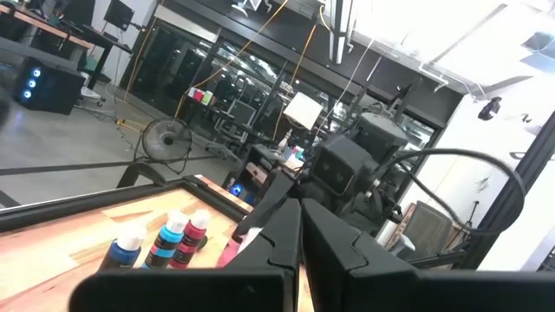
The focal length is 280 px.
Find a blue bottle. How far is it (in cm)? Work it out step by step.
Pixel: (124, 251)
Endpoints: (111, 244), (137, 257)
Span in the image = sqrt((137 - 111)**2 + (257 - 244)**2) = 29 px
Physical span ~ 3.3 cm
Distance from the camera = focal length * physical span / span in the image = 280 * 3.3 / 29 = 31.9 cm
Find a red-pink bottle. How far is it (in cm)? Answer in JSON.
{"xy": [195, 228], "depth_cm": 45.4}
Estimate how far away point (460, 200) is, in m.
3.39
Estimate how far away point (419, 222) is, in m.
2.78
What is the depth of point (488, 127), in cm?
337.7
